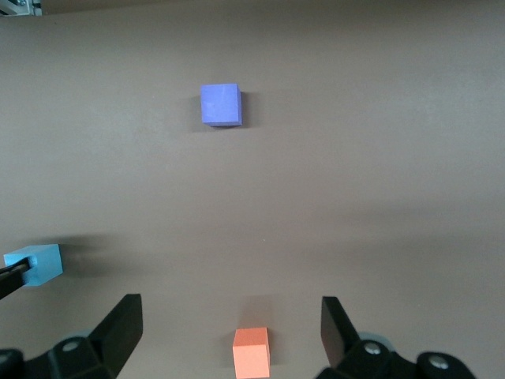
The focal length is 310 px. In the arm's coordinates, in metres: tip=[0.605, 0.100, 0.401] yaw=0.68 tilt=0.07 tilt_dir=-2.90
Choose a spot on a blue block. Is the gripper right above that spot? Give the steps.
Blue block: pixel (222, 106)
Spot straight below the gripper: (260, 203)
Offset right in the picture ≈ -0.058 m
Offset up in the picture ≈ 0.167 m
Picture right, in the arm's axes = (cos(yaw), sin(yaw)) = (cos(0.68), sin(0.68)) = (0.778, 0.629)
Picture up, in the arm's axes = (-sin(yaw), cos(yaw)) = (-0.629, 0.778)
Move = offset right × picture right + offset up × picture up = -0.058 × (0.778, 0.629) + 0.167 × (-0.629, 0.778) = (-0.150, 0.093) m
Goal = tip + move = (0.605, 0.100) + (-0.150, 0.093) = (0.455, 0.193) m
Distance to move = √((-0.150)² + 0.093²) = 0.176 m
Lined up (within 0.02 m)? 0.176 ≥ 0.02, so no
